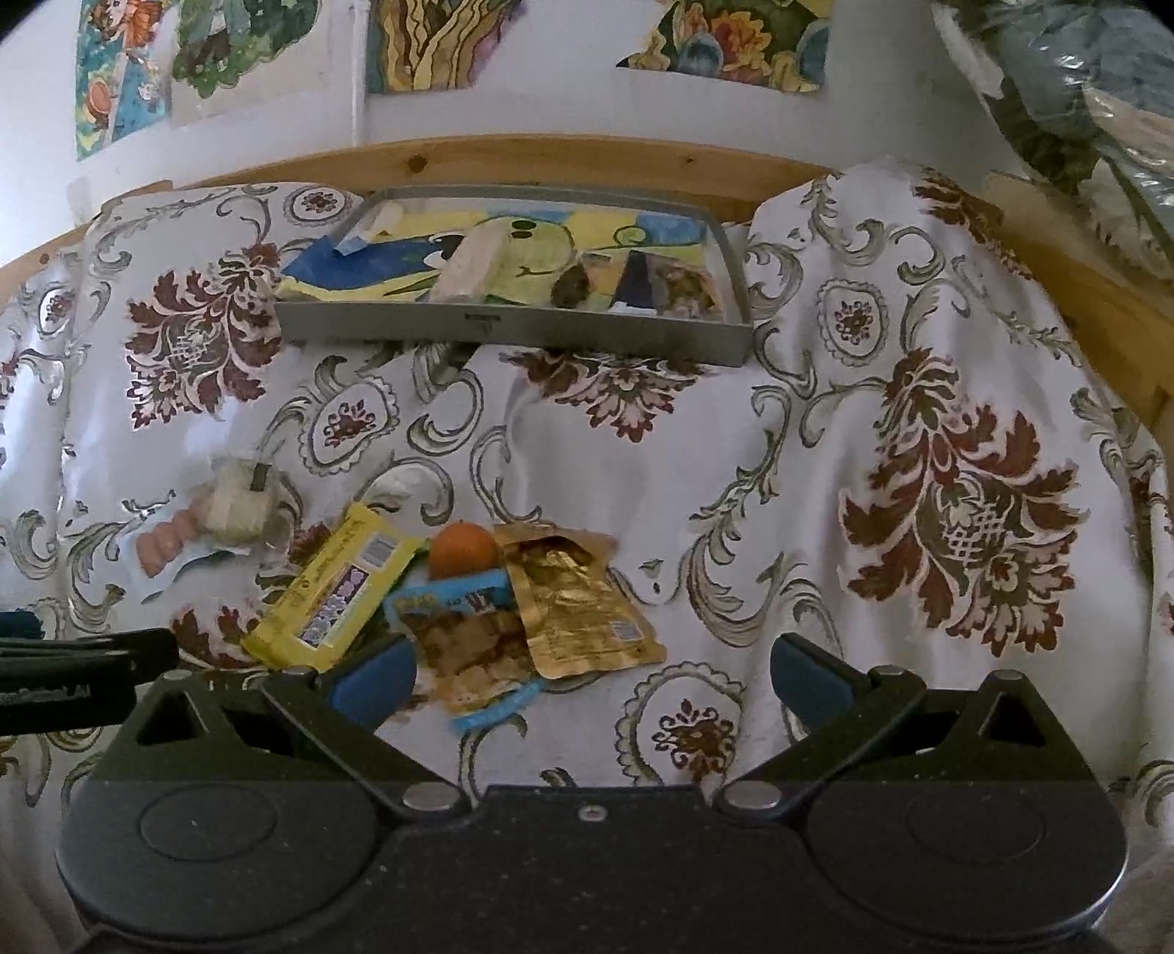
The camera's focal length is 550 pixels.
Input: If you faced the camera, which of your ears, right or left, would be farther from the yellow bar pack at (330, 595)?
Output: Left
Input: Would the yellow bar pack at (330, 595) be in the half of this photo touching the neighbouring image if the neighbour went on the right?
Output: No
